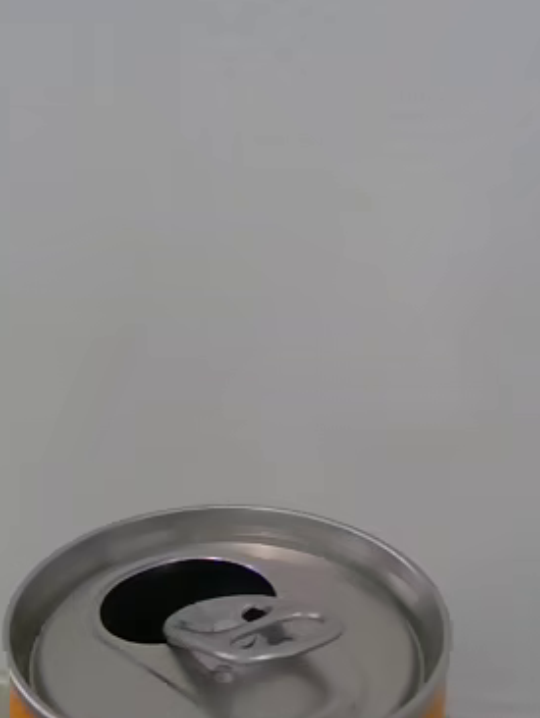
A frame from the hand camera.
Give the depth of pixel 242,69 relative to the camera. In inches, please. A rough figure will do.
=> 8
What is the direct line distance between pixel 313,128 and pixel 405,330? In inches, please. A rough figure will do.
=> 2
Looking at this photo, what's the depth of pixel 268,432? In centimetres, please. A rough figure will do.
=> 23
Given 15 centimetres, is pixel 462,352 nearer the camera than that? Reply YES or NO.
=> NO
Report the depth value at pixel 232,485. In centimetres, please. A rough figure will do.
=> 25
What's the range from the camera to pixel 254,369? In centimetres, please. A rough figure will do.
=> 23
